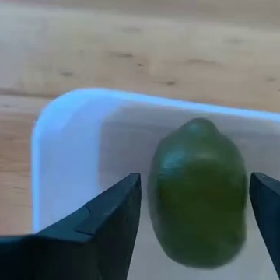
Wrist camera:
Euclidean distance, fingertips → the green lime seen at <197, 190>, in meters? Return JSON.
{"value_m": 0.007}
